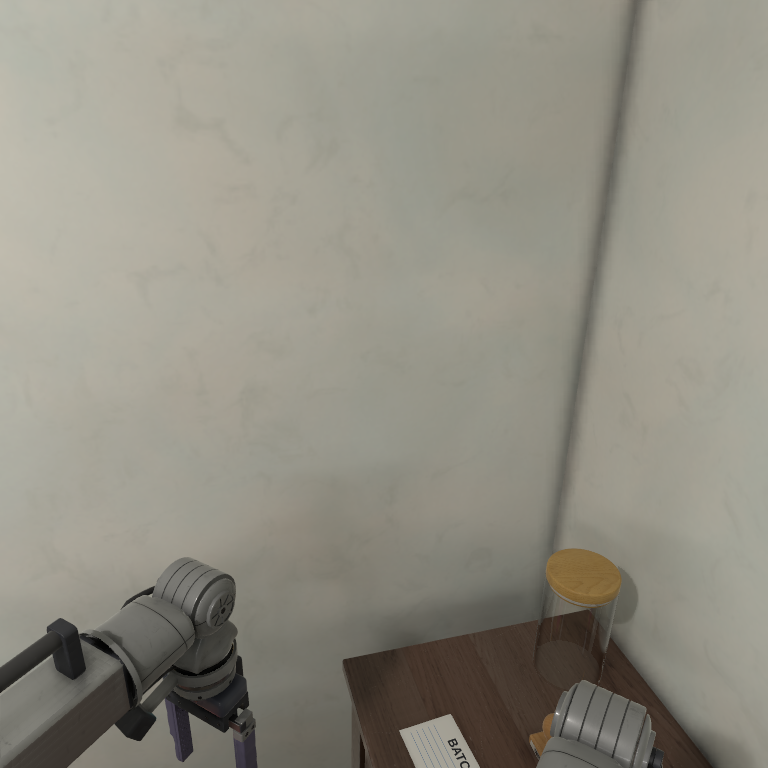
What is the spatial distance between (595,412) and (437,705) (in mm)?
490

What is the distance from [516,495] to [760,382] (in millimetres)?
488

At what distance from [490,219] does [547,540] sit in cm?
59.9

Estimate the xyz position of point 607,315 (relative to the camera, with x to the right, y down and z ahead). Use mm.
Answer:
(331, -101, 971)

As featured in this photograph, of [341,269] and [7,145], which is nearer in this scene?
[7,145]

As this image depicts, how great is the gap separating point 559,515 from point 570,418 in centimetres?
19.1

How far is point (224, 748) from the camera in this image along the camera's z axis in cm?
116.9

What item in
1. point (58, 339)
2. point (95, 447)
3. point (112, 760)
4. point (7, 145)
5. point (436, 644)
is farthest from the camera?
point (112, 760)

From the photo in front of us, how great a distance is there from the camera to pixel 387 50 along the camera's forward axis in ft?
2.585

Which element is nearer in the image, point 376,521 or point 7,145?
point 7,145

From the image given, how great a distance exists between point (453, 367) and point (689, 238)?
36.1cm

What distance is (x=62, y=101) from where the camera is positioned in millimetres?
718

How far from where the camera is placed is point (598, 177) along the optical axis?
0.930 meters

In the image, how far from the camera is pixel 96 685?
501 mm

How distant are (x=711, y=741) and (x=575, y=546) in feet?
1.133

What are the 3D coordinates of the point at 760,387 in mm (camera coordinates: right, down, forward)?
(410, 4, 714)

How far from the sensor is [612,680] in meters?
0.957

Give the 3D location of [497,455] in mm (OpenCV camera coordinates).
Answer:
(186, 117, 1077)

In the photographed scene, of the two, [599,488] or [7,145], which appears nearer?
[7,145]

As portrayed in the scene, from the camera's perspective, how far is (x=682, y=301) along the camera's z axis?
2.681ft

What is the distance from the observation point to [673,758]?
33.29 inches

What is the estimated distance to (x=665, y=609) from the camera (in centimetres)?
90.4

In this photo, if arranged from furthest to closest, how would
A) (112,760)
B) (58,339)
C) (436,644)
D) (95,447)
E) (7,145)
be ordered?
(112,760)
(436,644)
(95,447)
(58,339)
(7,145)
